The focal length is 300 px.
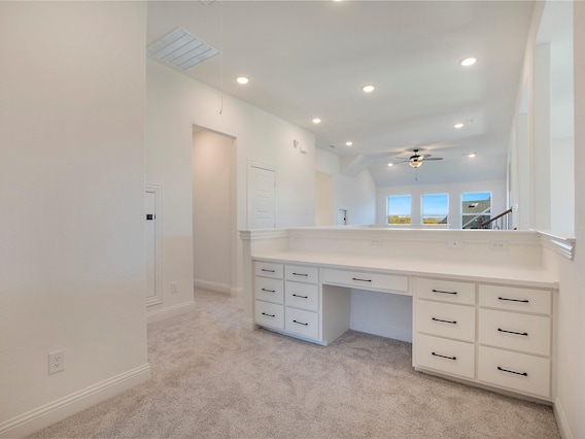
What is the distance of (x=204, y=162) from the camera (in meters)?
5.11

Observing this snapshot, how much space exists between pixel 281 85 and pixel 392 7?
183 cm

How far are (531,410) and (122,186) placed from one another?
9.47 ft

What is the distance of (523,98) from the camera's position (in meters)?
3.69

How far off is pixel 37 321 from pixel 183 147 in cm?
263

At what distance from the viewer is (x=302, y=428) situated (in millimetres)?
1628

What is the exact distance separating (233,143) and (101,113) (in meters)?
2.81

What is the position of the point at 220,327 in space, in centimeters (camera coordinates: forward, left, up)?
(319, 77, -115)

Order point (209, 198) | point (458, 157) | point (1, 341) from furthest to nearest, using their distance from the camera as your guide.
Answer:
1. point (458, 157)
2. point (209, 198)
3. point (1, 341)

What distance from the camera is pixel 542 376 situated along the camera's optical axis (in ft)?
5.83

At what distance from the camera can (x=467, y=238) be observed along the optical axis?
8.26ft

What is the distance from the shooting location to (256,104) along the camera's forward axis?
4862 millimetres

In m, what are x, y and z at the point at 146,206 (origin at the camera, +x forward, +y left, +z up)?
(3.39, 1.66, 0.15)

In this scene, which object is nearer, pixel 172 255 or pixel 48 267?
pixel 48 267

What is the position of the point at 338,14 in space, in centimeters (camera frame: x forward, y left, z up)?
(271, -41, 185)

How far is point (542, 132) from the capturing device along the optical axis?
269cm

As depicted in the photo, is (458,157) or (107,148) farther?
(458,157)

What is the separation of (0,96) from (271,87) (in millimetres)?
3213

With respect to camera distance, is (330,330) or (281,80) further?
(281,80)

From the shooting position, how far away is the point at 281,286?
287 cm

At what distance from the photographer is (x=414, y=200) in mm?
11789

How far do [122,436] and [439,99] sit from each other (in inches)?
212

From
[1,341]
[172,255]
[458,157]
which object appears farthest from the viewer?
[458,157]
